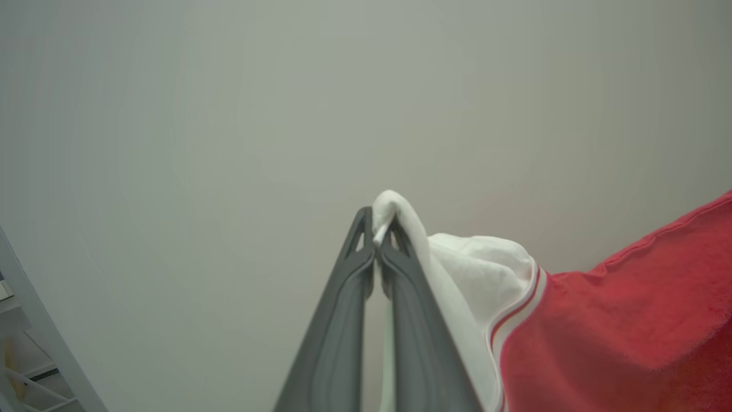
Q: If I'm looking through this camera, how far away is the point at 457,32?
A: 323 millimeters
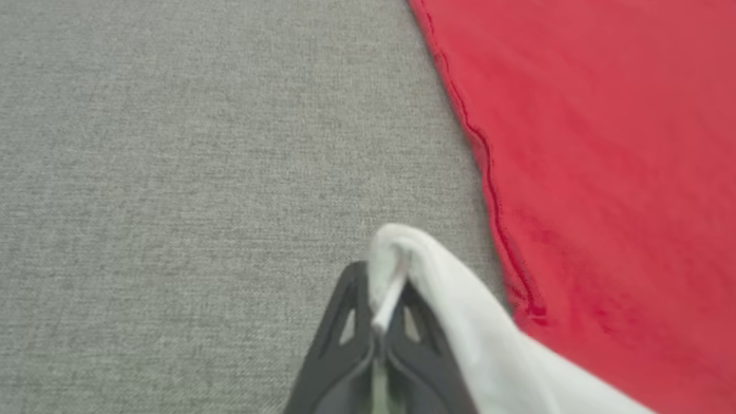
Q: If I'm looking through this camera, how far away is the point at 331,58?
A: 233 millimeters
